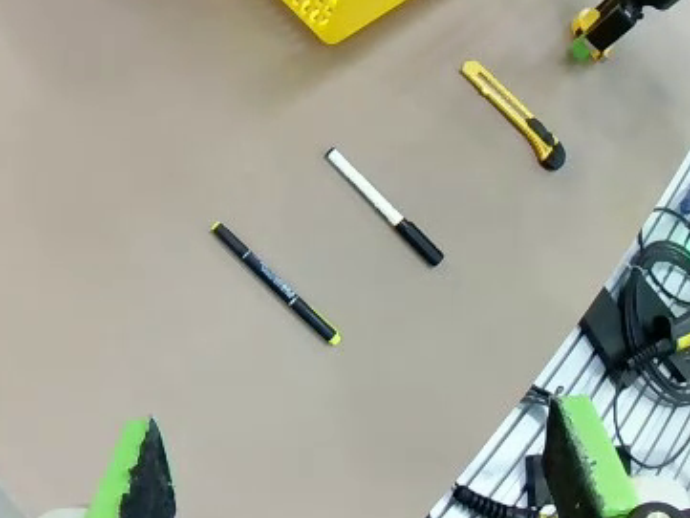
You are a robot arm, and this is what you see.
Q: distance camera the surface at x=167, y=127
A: 55.5 centimeters
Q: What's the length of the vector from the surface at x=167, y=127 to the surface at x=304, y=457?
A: 28.9 centimeters
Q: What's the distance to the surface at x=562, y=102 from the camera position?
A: 73.7 centimeters
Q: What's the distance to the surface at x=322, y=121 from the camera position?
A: 61.1 centimeters
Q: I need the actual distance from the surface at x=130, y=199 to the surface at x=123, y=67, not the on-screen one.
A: 12.4 centimeters
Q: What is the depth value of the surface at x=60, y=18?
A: 55.0 centimeters
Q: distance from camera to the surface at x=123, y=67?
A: 55.7 centimeters
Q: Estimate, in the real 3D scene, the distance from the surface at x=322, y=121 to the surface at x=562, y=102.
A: 29.8 centimeters
